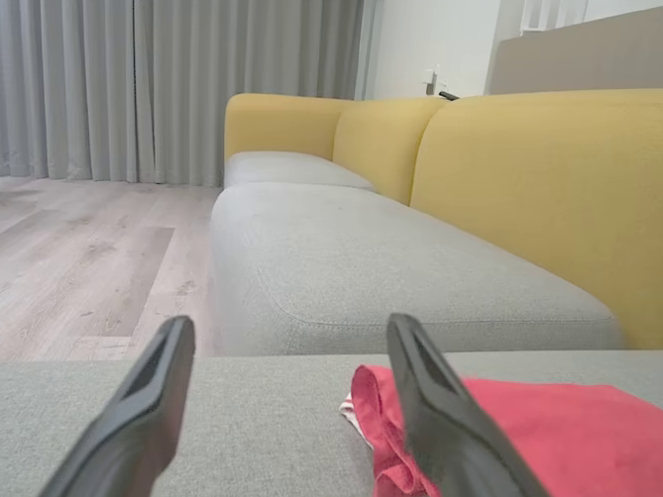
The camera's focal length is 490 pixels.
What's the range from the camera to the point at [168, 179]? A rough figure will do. Maybe 350 centimetres.
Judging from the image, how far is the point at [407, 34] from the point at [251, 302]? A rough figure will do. Somewhere around 235 centimetres.
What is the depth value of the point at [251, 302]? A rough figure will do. Around 72 centimetres.
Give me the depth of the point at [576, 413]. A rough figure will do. The camera is 27 centimetres from the point at [576, 413].
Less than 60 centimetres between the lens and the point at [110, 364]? yes
